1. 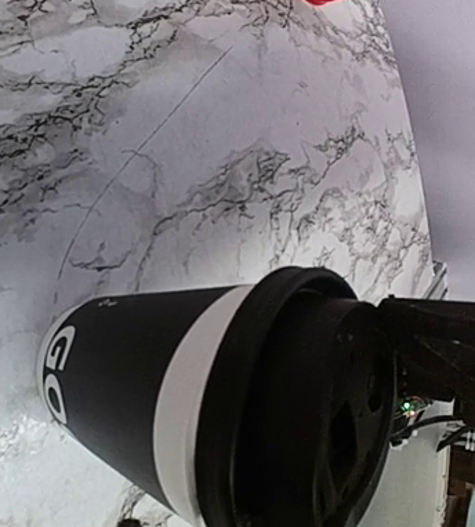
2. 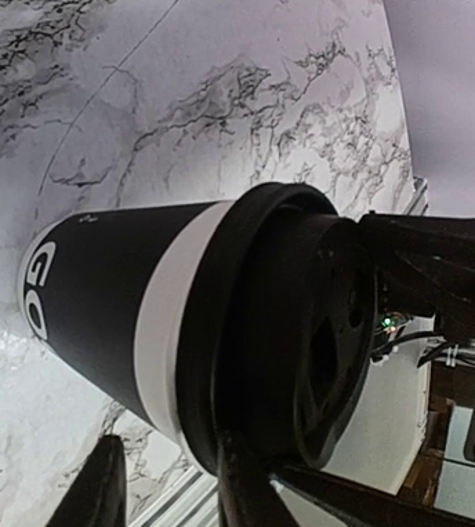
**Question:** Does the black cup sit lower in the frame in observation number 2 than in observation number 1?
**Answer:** No.

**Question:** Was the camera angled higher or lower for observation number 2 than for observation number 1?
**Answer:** Lower.

